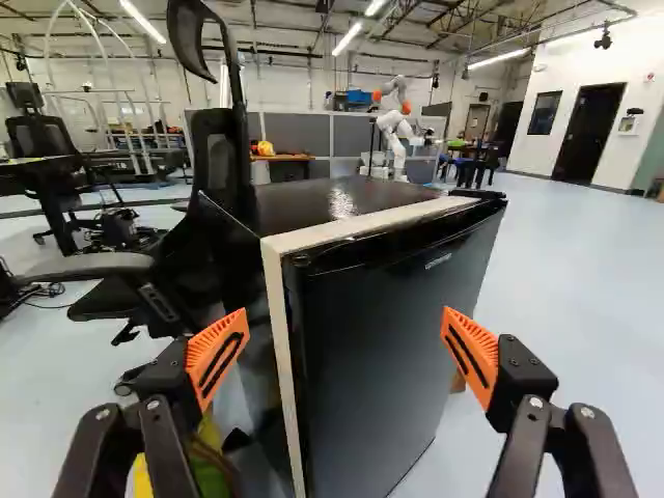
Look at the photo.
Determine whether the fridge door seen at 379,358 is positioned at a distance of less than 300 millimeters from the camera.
no
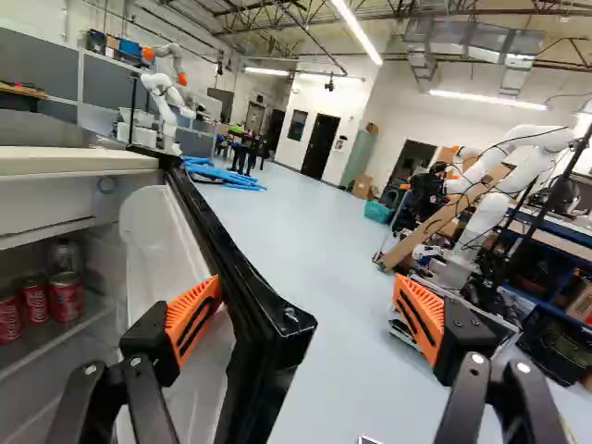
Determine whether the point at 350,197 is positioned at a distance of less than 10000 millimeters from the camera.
yes
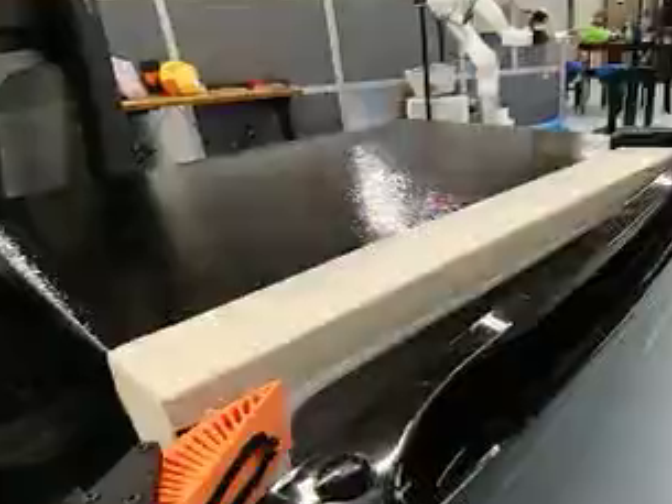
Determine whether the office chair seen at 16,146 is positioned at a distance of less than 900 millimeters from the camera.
yes
